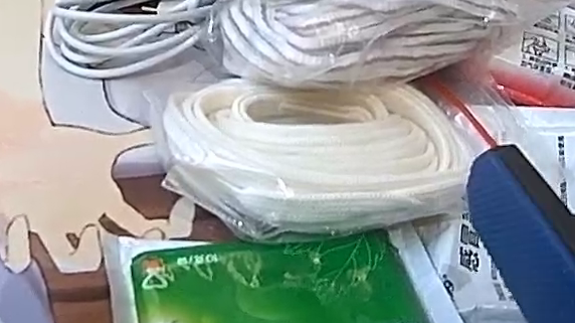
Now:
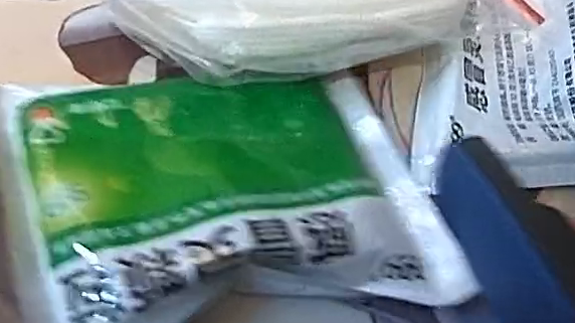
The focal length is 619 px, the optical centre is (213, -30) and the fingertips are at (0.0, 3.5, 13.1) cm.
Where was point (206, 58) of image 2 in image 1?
[250, 223]
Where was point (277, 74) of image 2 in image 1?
[310, 235]
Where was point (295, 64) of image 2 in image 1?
[323, 229]
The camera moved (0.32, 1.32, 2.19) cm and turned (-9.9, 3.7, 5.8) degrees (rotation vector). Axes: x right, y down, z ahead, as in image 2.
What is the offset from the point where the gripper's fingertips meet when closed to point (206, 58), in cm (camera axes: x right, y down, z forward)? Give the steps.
In image 1: (250, 223)
Lens distortion: too large to triangulate
Estimated depth: about 11.5 cm
Right of the camera = (x - centre x) * depth / focal length = (206 - 213) * 11.5 / 619 = -0.1 cm
Down from the camera = (y - centre y) * depth / focal length = (58 - (-30)) * 11.5 / 619 = 1.6 cm
Offset = (right, down, depth) - fingertips = (-0.1, 1.6, 11.5) - (0.0, 3.5, 13.1) = (-0.1, -1.9, -1.6) cm
Would the fingertips close on that exact spot? no
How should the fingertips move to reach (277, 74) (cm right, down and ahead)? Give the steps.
In image 1: (310, 235)
Lens distortion: too large to triangulate
Estimated depth: about 11.9 cm
Right of the camera = (x - centre x) * depth / focal length = (277 - 213) * 11.9 / 619 = 1.2 cm
Down from the camera = (y - centre y) * depth / focal length = (74 - (-30)) * 11.9 / 619 = 2.0 cm
Offset = (right, down, depth) - fingertips = (1.2, 2.0, 11.9) - (0.0, 3.5, 13.1) = (1.2, -1.5, -1.2) cm
Would the fingertips close on that exact spot? maybe
